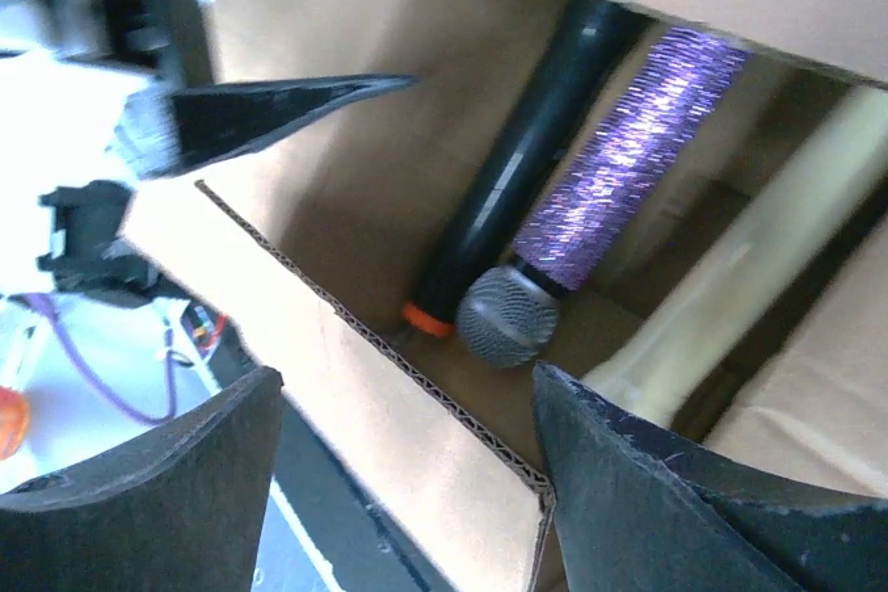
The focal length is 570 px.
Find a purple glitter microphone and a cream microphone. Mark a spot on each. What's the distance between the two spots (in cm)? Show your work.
Purple glitter microphone: pixel (568, 234), depth ≈ 27.7 cm
Cream microphone: pixel (799, 210), depth ≈ 22.6 cm
Offset in the image plane ≈ 7.9 cm
Depth offset = 27.7 - 22.6 = 5.1 cm
Total distance = √(offset in the image plane² + depth offset²) = √(7.9² + 5.1²) = 9.4 cm
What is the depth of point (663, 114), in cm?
26.0
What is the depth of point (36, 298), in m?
0.727
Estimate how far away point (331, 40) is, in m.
0.266
